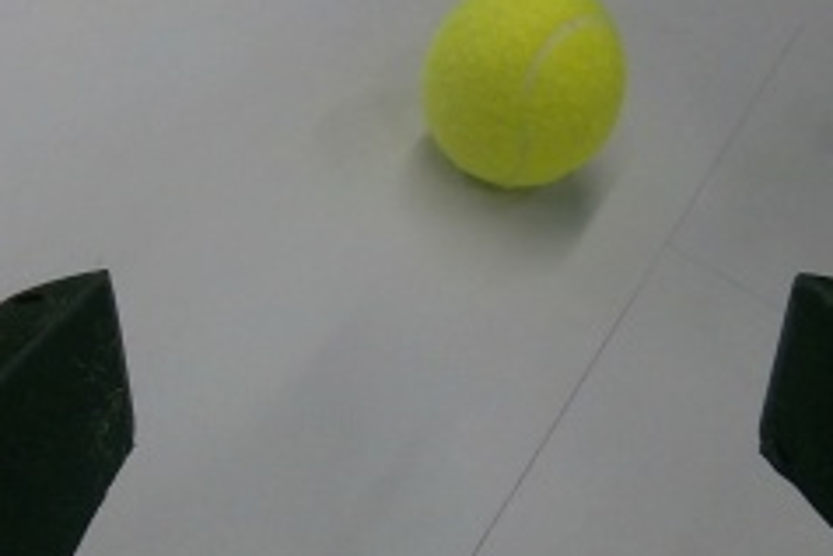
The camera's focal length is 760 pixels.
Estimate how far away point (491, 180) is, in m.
0.26
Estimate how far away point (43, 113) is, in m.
0.26
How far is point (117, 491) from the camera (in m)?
0.19
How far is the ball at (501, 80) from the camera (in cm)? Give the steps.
True span ≈ 6.2 cm
Edge pixels: (425, 80), (624, 80)
Apparent span = 624 − 425 = 199 px
Distance from the camera = focal length × true span ÷ apparent span = 760 × 6.2 ÷ 199 = 23.7 cm
